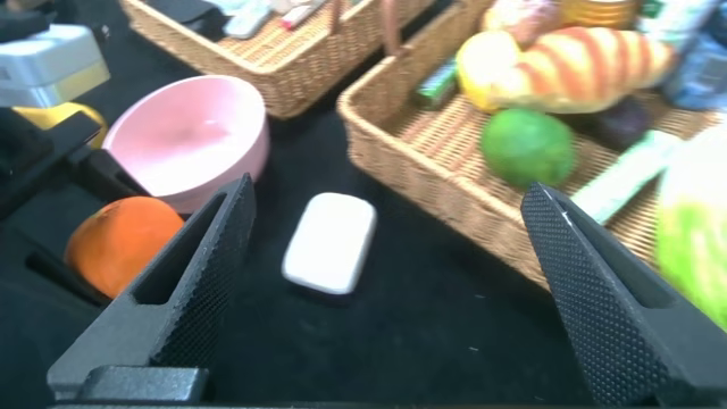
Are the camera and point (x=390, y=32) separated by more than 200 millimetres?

yep

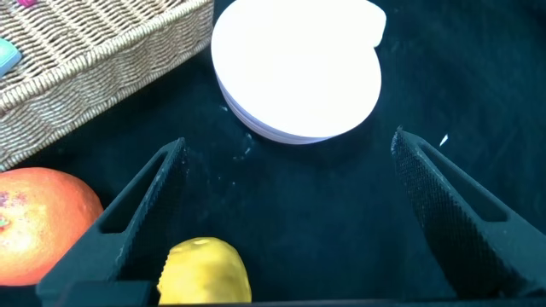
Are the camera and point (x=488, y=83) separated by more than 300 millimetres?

yep

